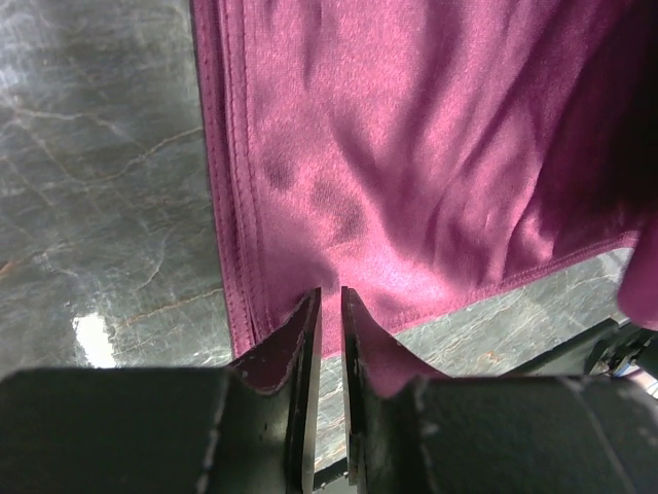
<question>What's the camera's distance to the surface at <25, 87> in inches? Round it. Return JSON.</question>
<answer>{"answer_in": 3}</answer>
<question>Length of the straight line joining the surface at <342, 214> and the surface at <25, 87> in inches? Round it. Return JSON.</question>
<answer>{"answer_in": 4}</answer>
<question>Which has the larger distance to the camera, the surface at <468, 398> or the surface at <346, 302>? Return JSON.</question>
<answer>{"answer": "surface at <346, 302>"}</answer>
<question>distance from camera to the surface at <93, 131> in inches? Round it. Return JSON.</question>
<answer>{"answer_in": 3}</answer>
